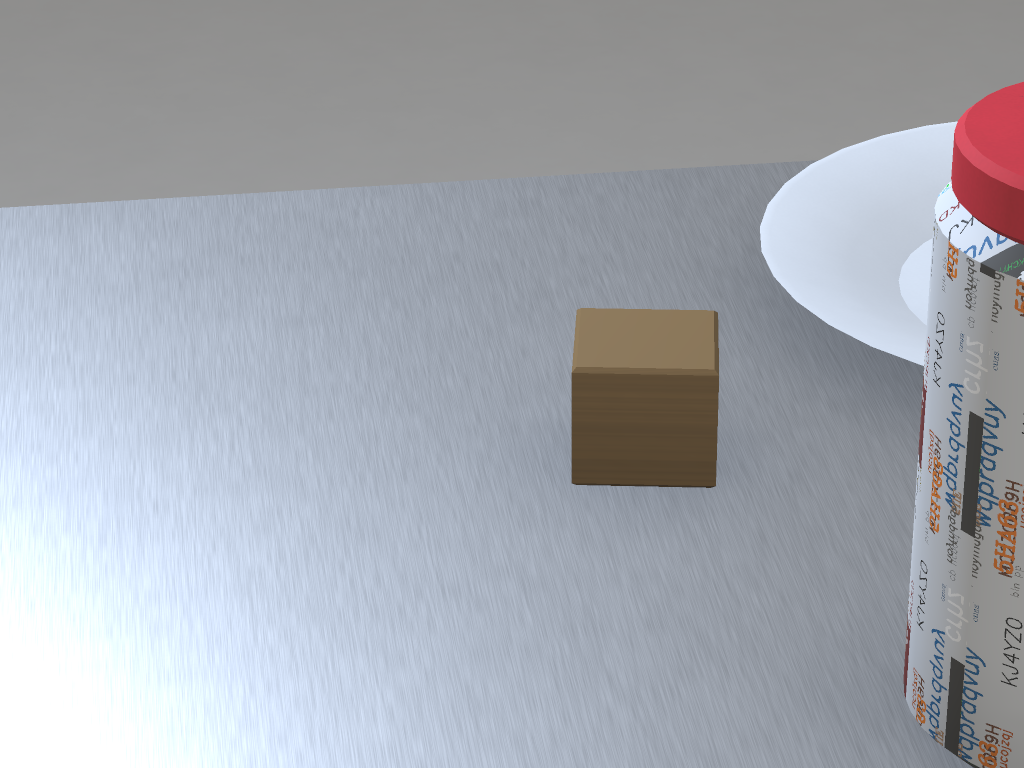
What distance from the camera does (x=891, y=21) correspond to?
11.252 ft

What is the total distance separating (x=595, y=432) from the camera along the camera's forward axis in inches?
30.57

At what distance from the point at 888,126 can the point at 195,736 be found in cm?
253.9

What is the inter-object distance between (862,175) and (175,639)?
1.023 feet

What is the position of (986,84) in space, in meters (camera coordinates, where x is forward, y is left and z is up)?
(3.254, -0.527, 0.332)

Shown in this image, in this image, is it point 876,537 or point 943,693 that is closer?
point 943,693

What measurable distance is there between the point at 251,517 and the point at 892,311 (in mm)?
209

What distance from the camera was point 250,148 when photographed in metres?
3.109

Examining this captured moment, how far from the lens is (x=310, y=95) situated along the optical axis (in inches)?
127.53

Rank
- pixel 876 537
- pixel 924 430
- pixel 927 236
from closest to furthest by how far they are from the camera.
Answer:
pixel 924 430, pixel 876 537, pixel 927 236

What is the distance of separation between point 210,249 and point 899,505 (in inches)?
10.04

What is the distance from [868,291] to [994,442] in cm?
25.0

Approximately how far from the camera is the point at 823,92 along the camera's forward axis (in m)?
3.237

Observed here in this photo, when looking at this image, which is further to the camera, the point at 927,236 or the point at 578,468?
the point at 927,236

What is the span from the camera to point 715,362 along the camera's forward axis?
77.1 centimetres

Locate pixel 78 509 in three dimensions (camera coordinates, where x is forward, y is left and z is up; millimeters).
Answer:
(776, 115, -33)

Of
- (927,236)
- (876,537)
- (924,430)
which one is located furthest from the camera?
(927,236)

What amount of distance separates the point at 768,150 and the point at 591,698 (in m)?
2.434

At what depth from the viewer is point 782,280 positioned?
852 mm

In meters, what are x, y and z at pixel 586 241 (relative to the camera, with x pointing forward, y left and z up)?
(0.922, -0.023, 0.045)

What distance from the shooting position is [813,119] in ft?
10.396

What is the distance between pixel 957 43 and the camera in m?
3.365

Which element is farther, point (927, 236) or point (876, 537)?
point (927, 236)
